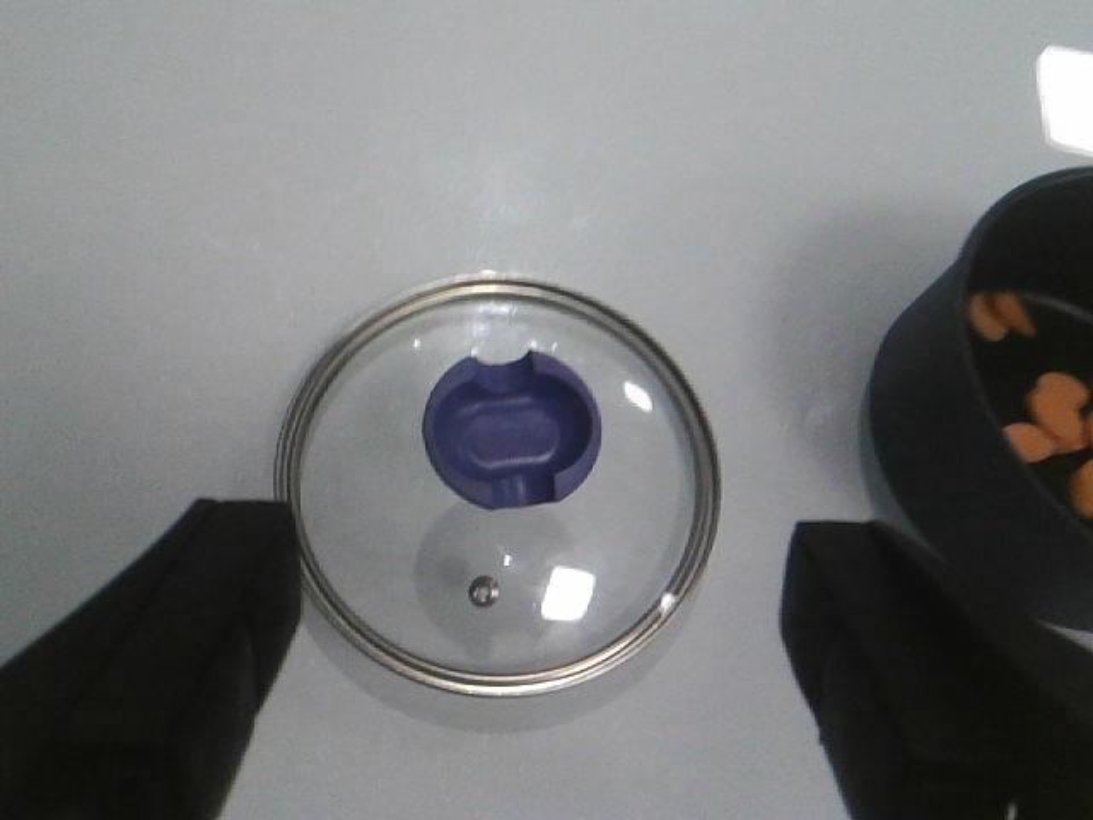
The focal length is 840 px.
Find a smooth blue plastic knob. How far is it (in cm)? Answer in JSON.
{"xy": [509, 431], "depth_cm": 28.8}
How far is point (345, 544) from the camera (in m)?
0.317
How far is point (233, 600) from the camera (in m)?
0.084
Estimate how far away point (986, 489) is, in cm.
28.1
